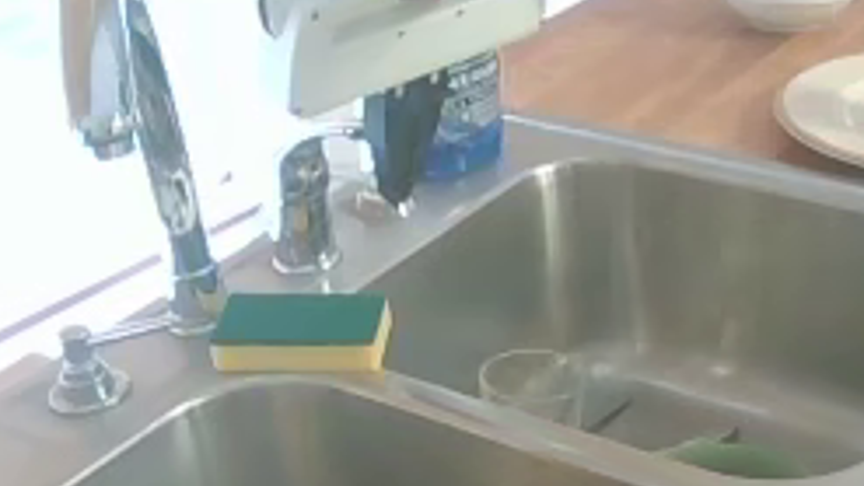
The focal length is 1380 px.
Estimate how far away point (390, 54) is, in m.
0.790
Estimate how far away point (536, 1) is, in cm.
85.2
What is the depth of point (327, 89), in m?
0.770
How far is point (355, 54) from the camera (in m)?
0.770
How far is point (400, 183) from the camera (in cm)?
87.3
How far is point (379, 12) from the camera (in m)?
0.769
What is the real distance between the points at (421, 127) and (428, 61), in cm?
5.2
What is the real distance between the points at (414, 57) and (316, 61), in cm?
7.2
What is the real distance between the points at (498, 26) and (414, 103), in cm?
6.9
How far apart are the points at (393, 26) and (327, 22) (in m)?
0.049
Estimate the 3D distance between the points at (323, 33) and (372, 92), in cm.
8.4
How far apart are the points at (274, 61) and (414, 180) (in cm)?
15.3
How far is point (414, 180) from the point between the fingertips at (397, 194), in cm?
2.0
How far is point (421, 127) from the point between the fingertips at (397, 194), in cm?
5.6
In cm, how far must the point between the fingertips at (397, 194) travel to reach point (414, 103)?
7.3
